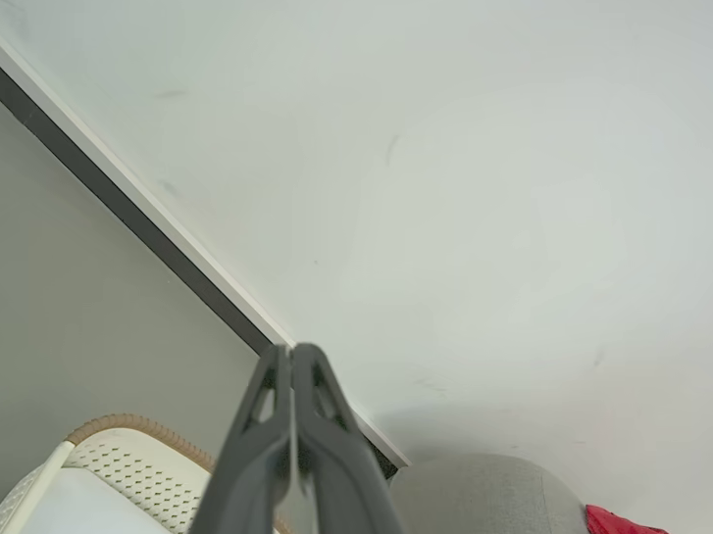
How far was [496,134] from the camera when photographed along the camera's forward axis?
1.871ft

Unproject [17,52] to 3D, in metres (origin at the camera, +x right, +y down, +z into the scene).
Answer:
(-0.412, -0.267, 0.550)

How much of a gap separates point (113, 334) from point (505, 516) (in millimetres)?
545

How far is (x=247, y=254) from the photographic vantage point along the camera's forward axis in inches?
26.92

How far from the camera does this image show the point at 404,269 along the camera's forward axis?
672 millimetres

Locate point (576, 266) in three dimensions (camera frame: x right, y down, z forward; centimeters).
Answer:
(27.0, 0.1, 64.7)

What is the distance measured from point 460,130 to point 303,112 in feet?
0.578

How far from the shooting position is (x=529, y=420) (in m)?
0.804

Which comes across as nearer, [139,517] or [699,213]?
[139,517]

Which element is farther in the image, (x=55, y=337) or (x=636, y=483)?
(x=636, y=483)

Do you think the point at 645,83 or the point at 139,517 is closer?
the point at 139,517

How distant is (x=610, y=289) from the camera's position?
0.661 metres

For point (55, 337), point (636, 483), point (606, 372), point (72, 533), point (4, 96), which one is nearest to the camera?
point (72, 533)

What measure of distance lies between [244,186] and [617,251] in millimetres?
464

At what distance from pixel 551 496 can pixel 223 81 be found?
2.163 ft

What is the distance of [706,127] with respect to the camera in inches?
21.64

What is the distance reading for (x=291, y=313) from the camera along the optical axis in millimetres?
732

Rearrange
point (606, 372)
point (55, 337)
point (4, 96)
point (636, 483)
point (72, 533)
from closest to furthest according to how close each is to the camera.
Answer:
point (72, 533) < point (55, 337) < point (4, 96) < point (606, 372) < point (636, 483)

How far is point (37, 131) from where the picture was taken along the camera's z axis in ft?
1.962

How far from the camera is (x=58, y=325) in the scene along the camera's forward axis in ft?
1.654

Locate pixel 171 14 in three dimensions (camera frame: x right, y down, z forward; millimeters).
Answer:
(-201, -276, 523)

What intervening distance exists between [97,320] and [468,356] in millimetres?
528

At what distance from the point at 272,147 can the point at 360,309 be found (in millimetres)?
264
